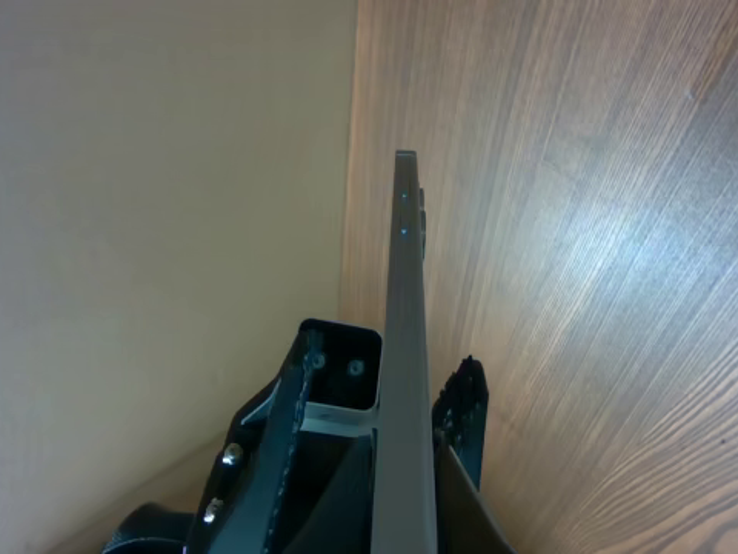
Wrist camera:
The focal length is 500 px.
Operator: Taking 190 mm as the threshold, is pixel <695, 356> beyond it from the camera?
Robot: Yes.
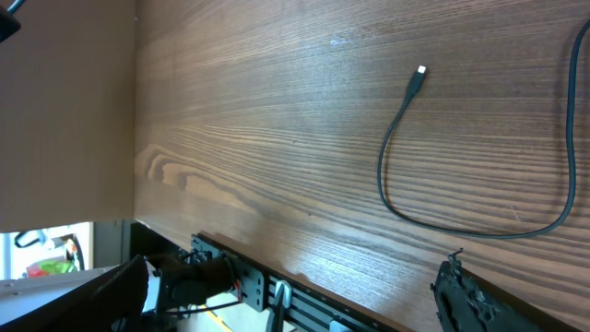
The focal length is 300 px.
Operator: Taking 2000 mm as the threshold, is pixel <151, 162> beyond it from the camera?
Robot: No.
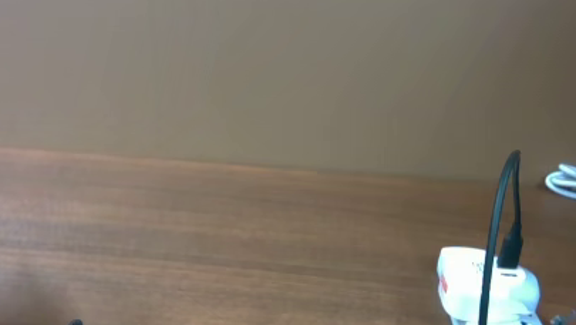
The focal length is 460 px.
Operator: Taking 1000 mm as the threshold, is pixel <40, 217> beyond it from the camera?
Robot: No.
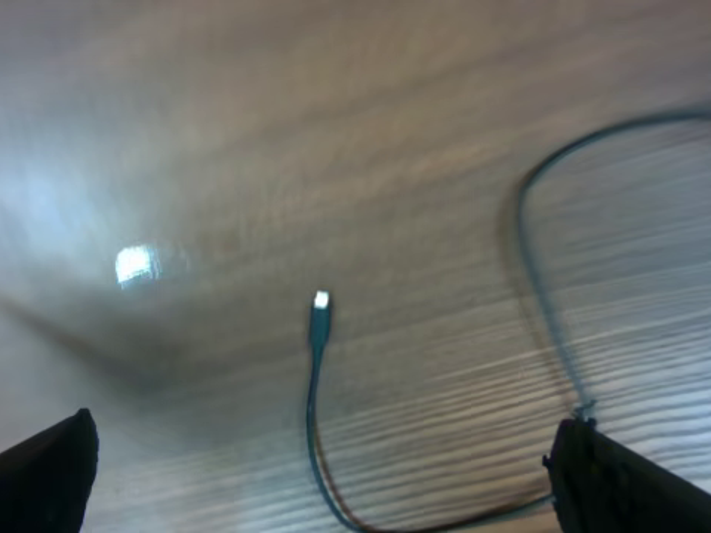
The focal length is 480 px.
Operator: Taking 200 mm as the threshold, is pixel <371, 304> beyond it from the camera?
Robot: Yes.
